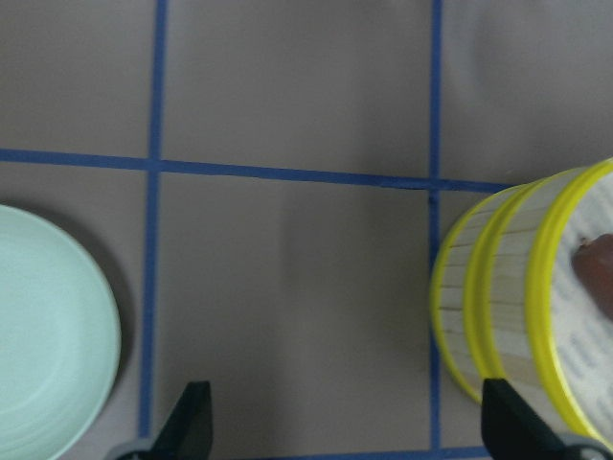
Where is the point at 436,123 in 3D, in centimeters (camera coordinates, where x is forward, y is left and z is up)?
(41.5, -11.7, 9.9)

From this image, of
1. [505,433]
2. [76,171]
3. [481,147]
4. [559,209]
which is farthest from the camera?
[481,147]

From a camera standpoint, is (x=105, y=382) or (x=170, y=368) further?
(x=170, y=368)

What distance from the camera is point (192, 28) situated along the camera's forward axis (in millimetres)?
381

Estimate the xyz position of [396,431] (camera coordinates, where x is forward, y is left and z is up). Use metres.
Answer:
(0.383, -0.074, -0.175)

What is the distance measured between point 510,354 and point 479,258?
75 millimetres

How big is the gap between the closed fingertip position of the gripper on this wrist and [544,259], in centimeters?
18.4

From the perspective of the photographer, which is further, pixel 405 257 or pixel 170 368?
pixel 405 257

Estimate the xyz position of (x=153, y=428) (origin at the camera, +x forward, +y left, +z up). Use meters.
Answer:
(0.348, 0.124, -0.157)

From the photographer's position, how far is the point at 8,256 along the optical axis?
0.336 meters

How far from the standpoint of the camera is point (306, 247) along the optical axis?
383 millimetres

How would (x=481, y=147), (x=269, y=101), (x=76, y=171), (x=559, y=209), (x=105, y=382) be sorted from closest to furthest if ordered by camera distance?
(x=559, y=209) < (x=105, y=382) < (x=76, y=171) < (x=269, y=101) < (x=481, y=147)

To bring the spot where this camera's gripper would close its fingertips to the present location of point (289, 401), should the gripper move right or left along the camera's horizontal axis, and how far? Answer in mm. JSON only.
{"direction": "left", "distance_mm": 29}

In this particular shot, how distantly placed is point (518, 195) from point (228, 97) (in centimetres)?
25.3

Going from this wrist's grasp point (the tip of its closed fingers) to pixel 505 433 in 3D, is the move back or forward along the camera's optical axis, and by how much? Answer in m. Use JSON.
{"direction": "back", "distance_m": 0.031}

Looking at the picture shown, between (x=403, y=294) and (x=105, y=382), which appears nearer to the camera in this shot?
(x=105, y=382)

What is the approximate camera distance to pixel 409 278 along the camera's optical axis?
15.63 inches

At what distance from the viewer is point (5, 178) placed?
34.4 cm

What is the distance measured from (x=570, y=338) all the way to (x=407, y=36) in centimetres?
29.4

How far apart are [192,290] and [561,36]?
439mm

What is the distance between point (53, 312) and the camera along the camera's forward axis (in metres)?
0.339

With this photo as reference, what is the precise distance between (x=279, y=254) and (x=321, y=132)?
0.376 feet

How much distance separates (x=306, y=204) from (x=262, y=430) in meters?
0.192

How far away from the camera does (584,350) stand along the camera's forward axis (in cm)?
31.9

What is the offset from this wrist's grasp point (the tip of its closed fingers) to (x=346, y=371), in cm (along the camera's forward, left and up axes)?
(22.0, -1.9, -6.3)

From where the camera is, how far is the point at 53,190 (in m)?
0.350

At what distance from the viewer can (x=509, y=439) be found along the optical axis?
0.128m
